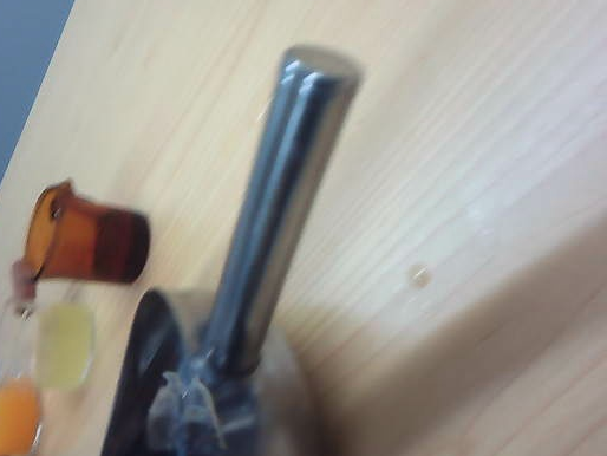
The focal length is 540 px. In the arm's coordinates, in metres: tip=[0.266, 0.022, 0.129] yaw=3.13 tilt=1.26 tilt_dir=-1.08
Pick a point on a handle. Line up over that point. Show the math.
Handle: at (317, 85)
Spot straight below the gripper: (513, 418)
Offset right in the image ~ 0.021 m, after correcting for the viewing angle (in raw pixels, the point is left of the landing spot)
Offset up in the image ~ 0.060 m
Image right, in the arm's axes = (cos(yaw), sin(yaw)) = (cos(3.13), sin(3.13)) = (-1.000, 0.012)
Image up, in the arm's axes = (-sin(yaw), cos(yaw)) = (-0.012, -1.000)
Move = offset right * image right + offset up * image up = 0.021 * (-1.000, 0.012) + 0.060 * (-0.012, -1.000) = (-0.022, -0.060) m
Goal = tip + move = (0.266, 0.022) + (-0.022, -0.060) = (0.244, -0.038) m
Distance to move = sqrt((-0.022)**2 + (-0.060)**2) = 0.064 m
Lined up before moving (within 0.02 m)? 0.064 >= 0.02, so no
